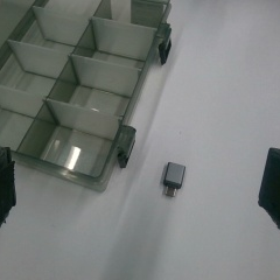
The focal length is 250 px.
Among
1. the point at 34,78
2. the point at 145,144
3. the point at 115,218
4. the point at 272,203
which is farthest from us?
the point at 34,78

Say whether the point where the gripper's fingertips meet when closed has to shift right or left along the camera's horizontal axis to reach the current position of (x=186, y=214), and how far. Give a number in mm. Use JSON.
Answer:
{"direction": "right", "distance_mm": 37}

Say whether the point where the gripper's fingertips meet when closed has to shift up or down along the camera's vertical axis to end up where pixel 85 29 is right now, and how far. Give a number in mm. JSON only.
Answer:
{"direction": "up", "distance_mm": 110}

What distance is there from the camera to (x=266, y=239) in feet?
0.64

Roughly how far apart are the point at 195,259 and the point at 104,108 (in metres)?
0.15

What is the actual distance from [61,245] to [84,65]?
0.494 feet

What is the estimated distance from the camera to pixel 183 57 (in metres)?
0.27

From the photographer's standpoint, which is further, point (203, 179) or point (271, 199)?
point (203, 179)

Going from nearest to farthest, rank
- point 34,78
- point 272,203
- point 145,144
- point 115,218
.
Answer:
point 272,203 → point 115,218 → point 145,144 → point 34,78

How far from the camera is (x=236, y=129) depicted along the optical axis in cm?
23.6

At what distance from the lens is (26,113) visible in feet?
0.75

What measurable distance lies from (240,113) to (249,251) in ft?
0.39

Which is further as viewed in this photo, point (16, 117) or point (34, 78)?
point (34, 78)

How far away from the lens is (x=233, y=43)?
28.2cm

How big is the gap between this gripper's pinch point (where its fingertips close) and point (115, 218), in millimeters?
102

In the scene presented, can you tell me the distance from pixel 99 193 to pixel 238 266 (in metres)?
0.12

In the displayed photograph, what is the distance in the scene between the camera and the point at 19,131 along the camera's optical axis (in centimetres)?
22.7

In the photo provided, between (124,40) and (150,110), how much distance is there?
74mm

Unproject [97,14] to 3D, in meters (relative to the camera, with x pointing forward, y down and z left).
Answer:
(0.247, -0.124, 0.042)

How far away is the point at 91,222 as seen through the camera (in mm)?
196

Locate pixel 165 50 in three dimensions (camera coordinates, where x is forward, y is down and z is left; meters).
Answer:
(0.249, -0.087, -0.024)

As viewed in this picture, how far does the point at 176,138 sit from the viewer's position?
0.756ft

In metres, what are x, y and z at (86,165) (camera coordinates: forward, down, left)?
(0.214, 0.021, 0.046)

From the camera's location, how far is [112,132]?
0.685ft

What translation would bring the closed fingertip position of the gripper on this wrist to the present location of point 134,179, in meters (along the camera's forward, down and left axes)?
(0.099, 0.025, 0.003)

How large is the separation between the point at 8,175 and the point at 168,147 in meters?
0.16
